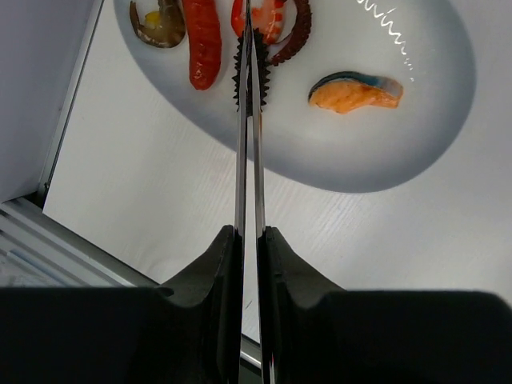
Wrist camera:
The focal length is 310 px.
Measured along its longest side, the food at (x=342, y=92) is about 79 millimetres.
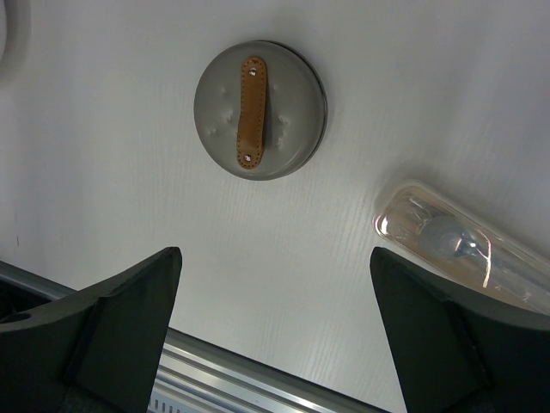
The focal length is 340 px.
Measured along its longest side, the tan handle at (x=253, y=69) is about 83 millimetres.
